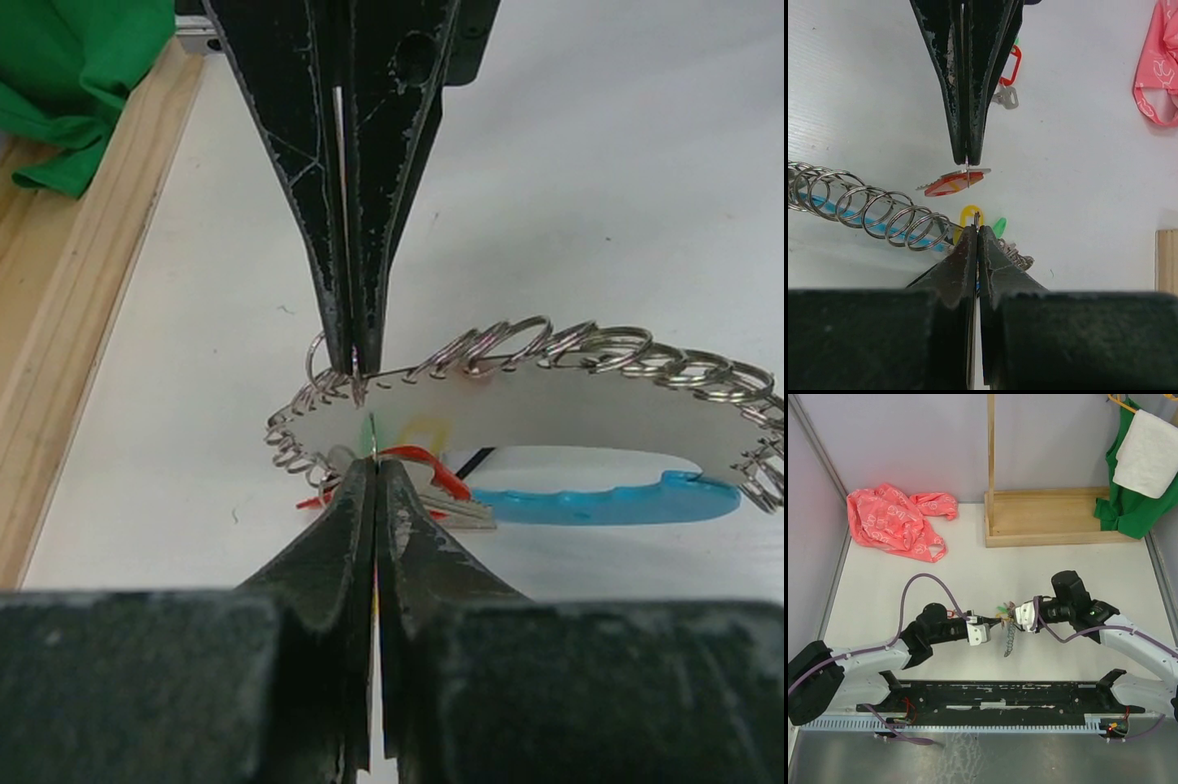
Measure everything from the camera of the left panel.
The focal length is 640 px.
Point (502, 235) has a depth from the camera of 35.1 cm.
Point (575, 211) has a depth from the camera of 33.5 cm.
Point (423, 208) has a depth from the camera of 39.1 cm.
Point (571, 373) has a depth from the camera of 14.1 cm.
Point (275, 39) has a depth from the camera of 11.0 cm.
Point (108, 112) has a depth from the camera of 60.2 cm.
